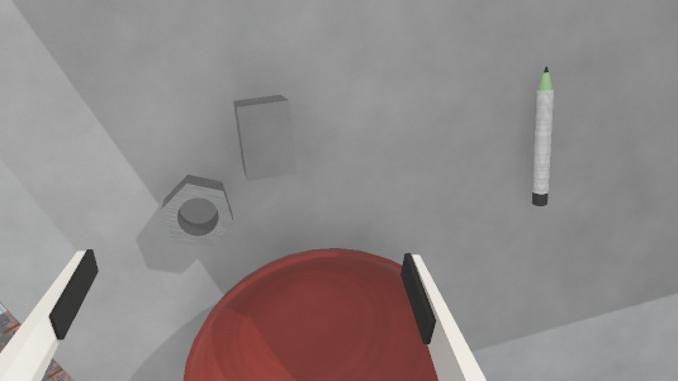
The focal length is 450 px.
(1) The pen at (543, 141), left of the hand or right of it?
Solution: right
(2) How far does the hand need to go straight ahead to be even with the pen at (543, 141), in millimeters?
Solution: 156
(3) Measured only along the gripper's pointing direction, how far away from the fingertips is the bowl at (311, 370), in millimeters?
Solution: 93
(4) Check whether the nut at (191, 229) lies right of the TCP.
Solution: no
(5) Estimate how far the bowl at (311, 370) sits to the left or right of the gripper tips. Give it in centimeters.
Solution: 3.4 to the right
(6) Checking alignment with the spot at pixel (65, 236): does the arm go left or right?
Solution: left
